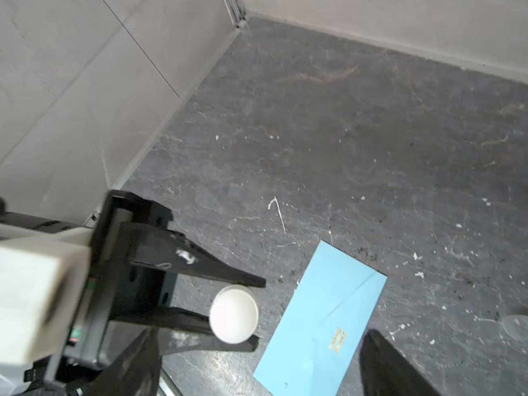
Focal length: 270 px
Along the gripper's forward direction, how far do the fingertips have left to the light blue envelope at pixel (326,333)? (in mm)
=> roughly 201 mm
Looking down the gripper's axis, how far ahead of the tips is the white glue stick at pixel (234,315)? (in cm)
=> roughly 3.0 cm
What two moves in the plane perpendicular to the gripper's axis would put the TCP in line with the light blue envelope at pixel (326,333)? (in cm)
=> right: 9.9 cm; down: 27.2 cm
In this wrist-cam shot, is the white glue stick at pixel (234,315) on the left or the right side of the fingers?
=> left
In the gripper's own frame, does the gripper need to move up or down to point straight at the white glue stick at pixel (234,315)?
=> down
